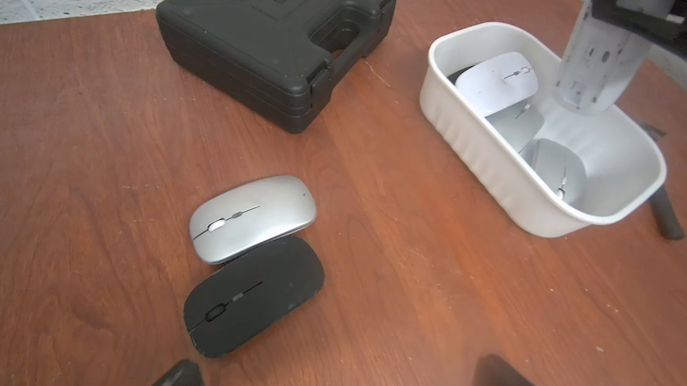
Euclidean distance to the storage box @ (x=271, y=27) from fingertips (millimeters): 315
Up/down to aim the jaws at the white plastic mouse @ (x=500, y=81) (camera frame): up
remaining stroke from the jaw tips to the white plastic mouse @ (x=500, y=81) (millimeters): 297
side shift to align with the white plastic mouse @ (x=500, y=81) (millimeters; positive means right): 183
